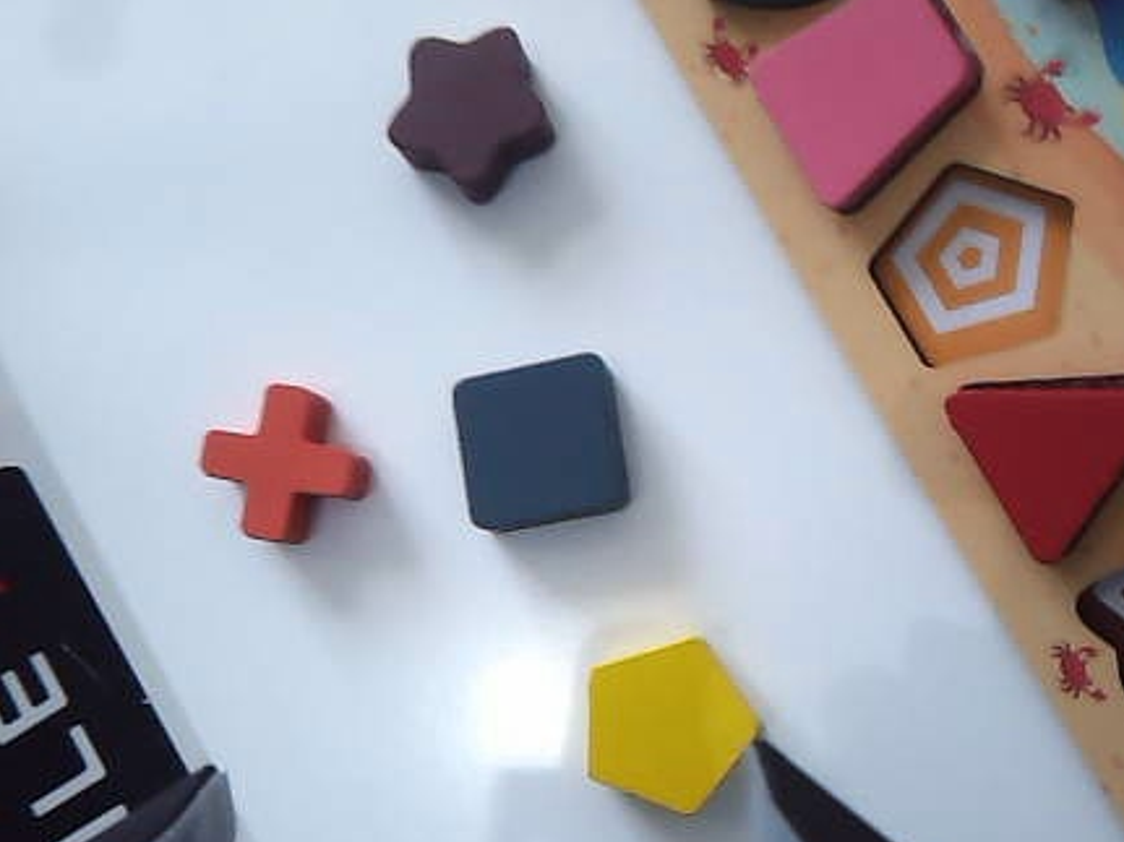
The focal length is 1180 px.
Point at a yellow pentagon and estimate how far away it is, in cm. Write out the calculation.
Position in the image: (676, 723)
Edge pixels: (590, 725), (757, 725)
Apparent span = 757 - 590 = 167 px
Real span: about 3.3 cm
Depth = focal length * real span / apparent span = 1180 * 3.3 / 167 = 23.3 cm
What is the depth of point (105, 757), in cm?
31.3
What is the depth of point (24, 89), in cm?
28.7
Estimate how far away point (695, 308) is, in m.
0.244
